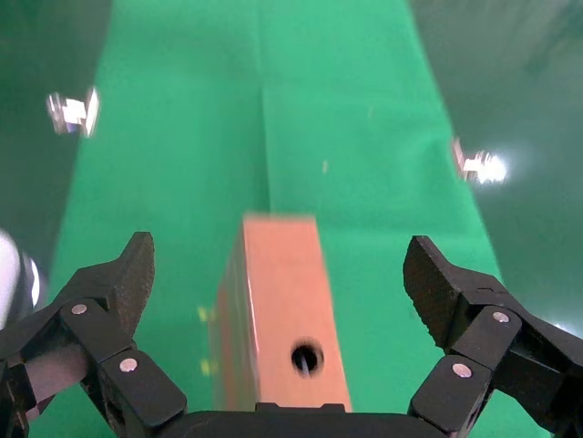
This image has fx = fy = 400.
How far back from the lens is the surface at (517, 52)? No need to be exact.
81 cm
Measure the surface at (80, 104) to the surface at (506, 149), straight line. No need to be exact.
68 cm
Tell me how far into the scene the surface at (5, 244) sits, measured from the camera. No need to be exact.
46 cm
Range to the surface at (485, 265)? No need to be exact.
56 cm
Looking at this photo, what's the depth of the surface at (80, 104)? No need to be exact.
58 cm
